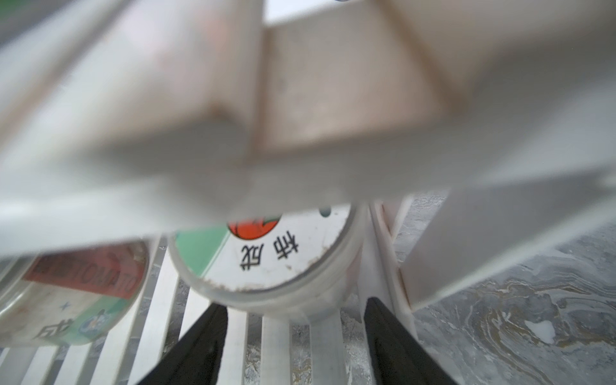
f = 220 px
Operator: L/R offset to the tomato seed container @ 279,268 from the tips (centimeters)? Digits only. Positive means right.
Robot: -0.6
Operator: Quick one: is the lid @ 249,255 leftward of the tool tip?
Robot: Yes.
